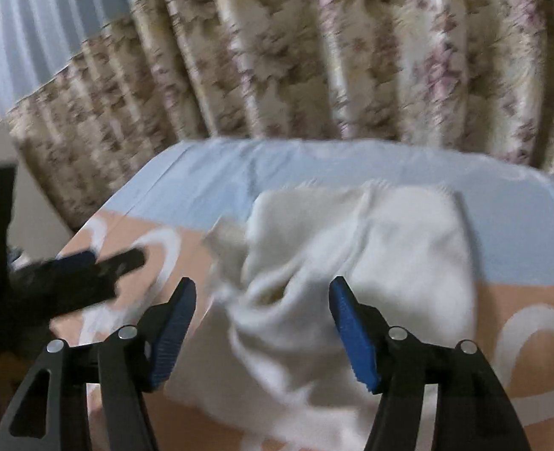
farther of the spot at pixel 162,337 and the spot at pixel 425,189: spot at pixel 425,189
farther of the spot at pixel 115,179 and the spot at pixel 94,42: spot at pixel 115,179
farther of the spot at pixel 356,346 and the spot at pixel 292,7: spot at pixel 292,7
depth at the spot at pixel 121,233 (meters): 0.34
